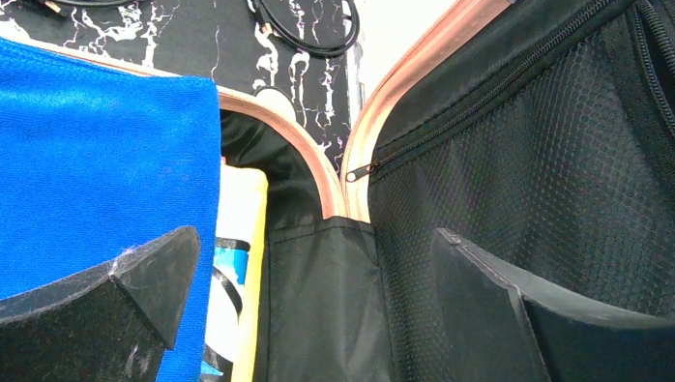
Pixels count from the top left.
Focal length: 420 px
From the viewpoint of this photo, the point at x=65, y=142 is 218 mm away.
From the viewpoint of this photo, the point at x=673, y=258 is 173 mm away.
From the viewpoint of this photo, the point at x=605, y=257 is 193 mm away.
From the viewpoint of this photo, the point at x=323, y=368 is 281 mm away.
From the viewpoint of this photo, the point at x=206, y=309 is 230 mm away.
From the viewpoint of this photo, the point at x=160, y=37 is 392 mm away.
